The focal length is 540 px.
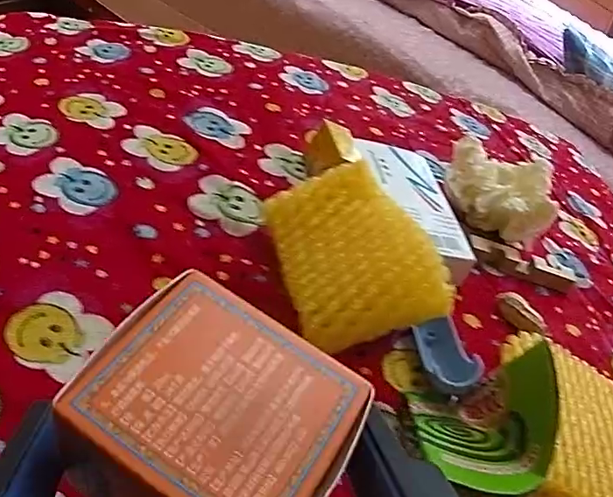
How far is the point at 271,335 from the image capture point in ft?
0.35

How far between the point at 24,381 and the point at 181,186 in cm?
12.8

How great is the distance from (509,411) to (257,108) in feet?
0.77

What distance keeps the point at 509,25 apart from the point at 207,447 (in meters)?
1.06

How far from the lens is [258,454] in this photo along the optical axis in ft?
0.29

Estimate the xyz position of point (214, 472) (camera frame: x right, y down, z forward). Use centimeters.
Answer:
(-1.5, 3.8, 8.5)

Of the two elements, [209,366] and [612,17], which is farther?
[612,17]

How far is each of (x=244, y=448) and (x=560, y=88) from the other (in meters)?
0.96

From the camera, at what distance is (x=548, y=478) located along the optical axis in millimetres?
167

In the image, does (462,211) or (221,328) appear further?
(462,211)

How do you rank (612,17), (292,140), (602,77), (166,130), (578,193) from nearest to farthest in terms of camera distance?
1. (166,130)
2. (292,140)
3. (578,193)
4. (602,77)
5. (612,17)

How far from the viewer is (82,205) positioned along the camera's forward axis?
225 mm

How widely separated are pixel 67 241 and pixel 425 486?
0.576ft

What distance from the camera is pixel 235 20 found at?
43.08 inches

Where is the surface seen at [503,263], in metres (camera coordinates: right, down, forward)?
(0.111, 0.008, 0.288)

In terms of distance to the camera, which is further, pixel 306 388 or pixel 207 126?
pixel 207 126

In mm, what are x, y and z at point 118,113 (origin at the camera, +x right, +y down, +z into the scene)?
(-106, -79, 290)

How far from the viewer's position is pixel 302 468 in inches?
3.55

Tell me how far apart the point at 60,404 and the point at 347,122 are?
1.000ft

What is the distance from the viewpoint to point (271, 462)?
89 millimetres

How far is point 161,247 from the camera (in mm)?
222

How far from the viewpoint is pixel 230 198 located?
25.9cm

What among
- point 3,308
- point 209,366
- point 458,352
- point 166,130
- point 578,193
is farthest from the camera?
point 578,193
